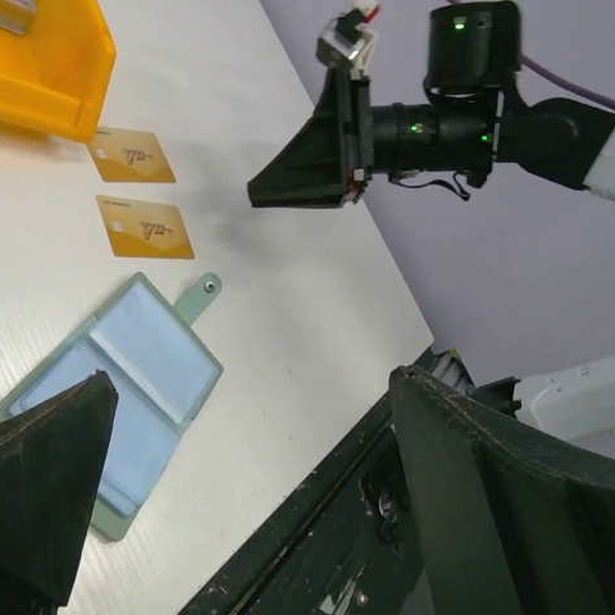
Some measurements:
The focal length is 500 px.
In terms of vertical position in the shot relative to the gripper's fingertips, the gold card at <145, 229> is further up.
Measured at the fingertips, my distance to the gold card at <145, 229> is 29.7 centimetres.
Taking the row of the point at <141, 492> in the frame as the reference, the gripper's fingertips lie above it.
